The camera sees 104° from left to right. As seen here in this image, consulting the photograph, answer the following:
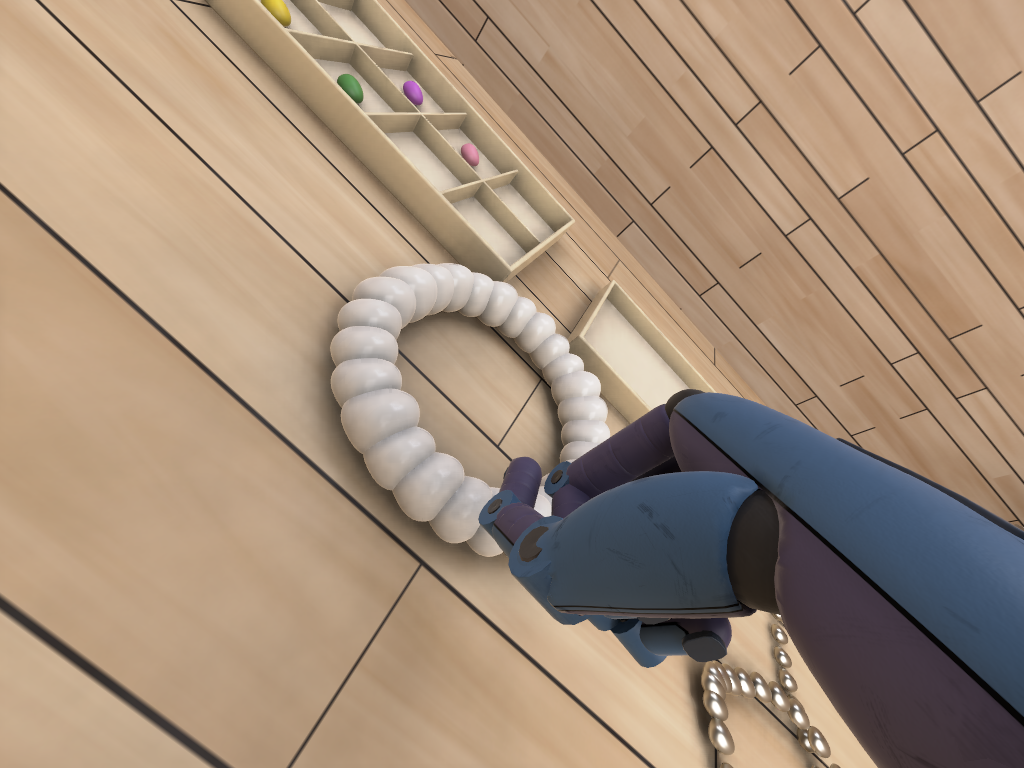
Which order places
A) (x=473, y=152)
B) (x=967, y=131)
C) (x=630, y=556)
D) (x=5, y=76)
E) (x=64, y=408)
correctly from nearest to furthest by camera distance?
(x=630, y=556) < (x=64, y=408) < (x=5, y=76) < (x=473, y=152) < (x=967, y=131)

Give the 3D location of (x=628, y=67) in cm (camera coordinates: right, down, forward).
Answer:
(23.1, -62.9, 79.0)

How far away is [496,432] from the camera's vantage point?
0.894ft

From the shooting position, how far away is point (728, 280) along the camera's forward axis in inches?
36.14

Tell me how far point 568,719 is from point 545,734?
0.02 meters

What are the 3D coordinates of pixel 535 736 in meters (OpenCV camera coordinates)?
(0.011, 0.168, 0.190)

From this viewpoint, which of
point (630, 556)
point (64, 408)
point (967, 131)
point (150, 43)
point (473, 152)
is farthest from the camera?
point (967, 131)

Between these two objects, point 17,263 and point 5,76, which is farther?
point 5,76

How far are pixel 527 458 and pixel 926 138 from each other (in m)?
0.98

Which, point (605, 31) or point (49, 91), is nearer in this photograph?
point (49, 91)

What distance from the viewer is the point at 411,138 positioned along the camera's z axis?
389 millimetres

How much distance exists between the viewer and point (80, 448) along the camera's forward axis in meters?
0.14

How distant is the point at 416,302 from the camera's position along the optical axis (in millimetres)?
248

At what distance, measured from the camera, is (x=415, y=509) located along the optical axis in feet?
0.62

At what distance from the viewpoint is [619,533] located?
0.09 m

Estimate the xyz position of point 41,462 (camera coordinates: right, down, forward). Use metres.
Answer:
(-0.161, 0.027, 0.136)

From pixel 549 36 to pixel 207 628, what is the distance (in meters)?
1.06

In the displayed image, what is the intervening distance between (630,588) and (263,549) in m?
0.15

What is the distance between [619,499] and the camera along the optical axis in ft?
0.30

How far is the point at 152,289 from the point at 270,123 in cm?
17.8

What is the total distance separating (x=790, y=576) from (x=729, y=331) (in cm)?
104.6

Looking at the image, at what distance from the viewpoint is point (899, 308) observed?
822 millimetres

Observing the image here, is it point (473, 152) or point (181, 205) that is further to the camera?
point (473, 152)
